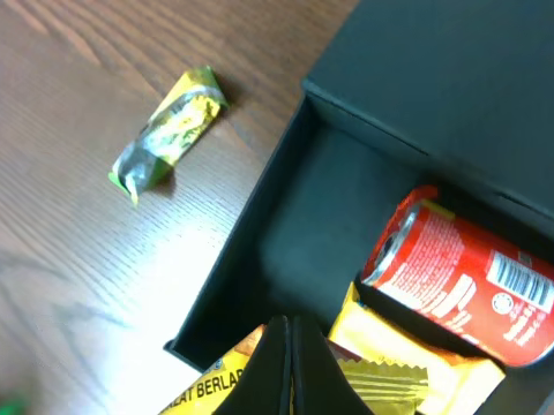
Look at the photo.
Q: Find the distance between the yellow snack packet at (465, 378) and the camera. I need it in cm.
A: approximately 24.2 cm
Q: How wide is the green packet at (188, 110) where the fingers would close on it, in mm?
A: approximately 37 mm
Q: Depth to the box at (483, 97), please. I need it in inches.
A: approximately 8.2 in
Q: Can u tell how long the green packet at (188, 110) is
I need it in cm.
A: approximately 11.0 cm
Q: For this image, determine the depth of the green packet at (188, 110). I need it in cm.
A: approximately 27.4 cm
